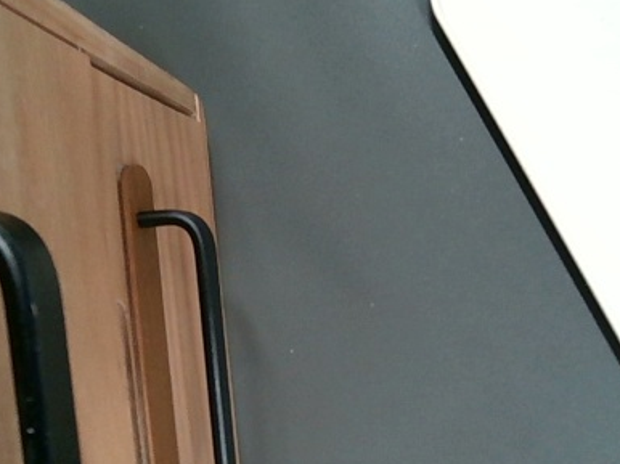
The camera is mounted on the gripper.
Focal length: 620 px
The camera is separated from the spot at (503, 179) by 37.4 cm.
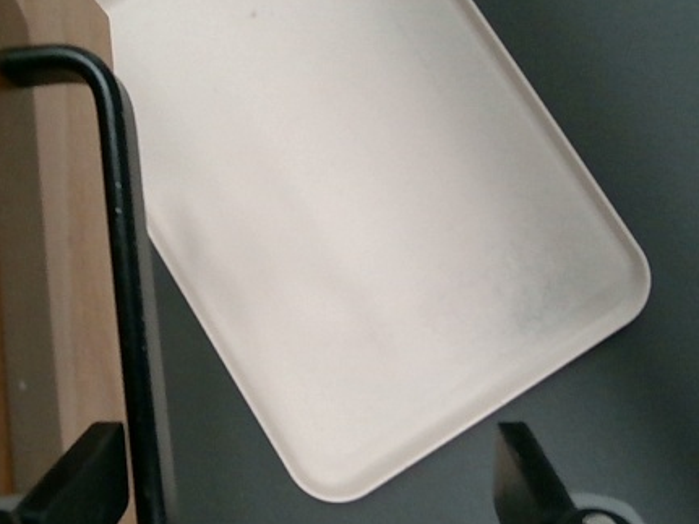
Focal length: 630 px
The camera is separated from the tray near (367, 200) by 41.5 cm.
